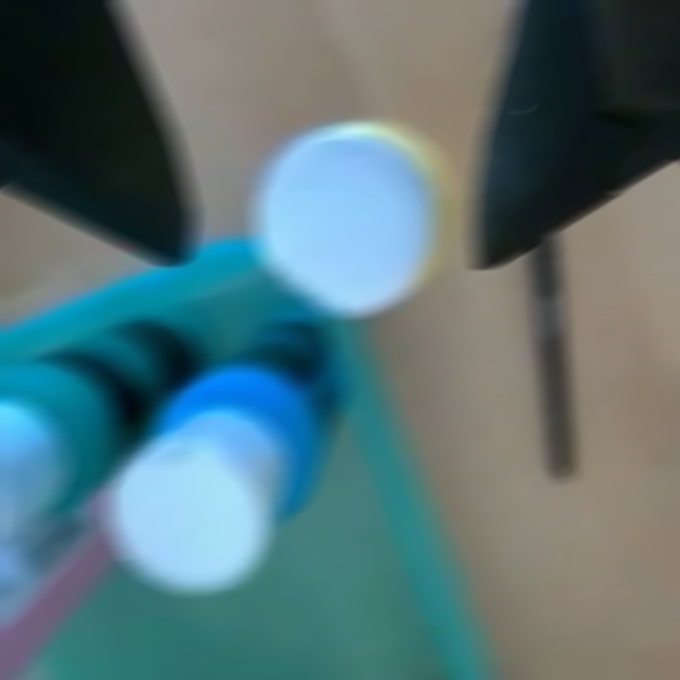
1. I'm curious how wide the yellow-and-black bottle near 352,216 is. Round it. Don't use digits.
three centimetres
